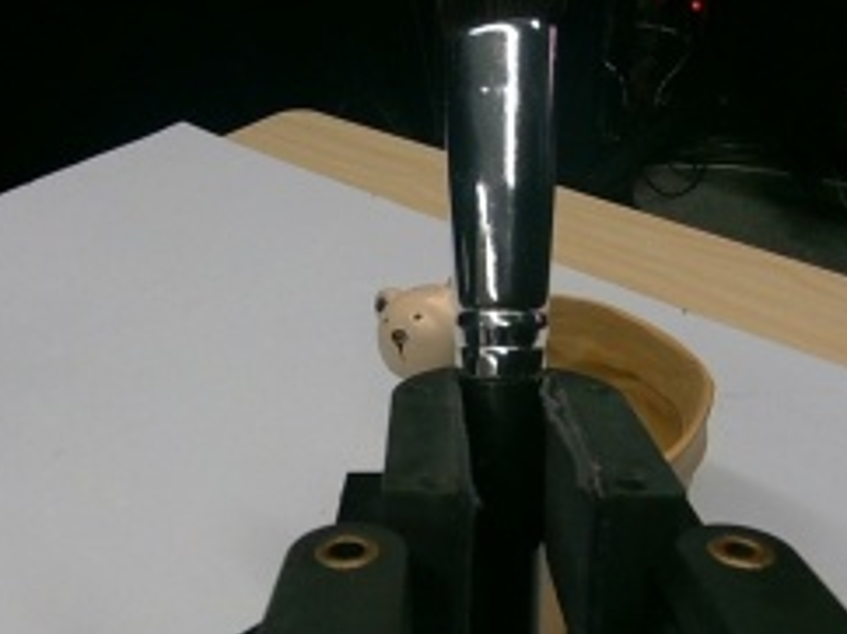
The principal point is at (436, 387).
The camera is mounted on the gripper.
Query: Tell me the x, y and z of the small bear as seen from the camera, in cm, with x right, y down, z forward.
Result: -0.4, -1.8, 18.2
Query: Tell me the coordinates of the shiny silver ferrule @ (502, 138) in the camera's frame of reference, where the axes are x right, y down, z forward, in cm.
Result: 0.7, -2.7, 8.4
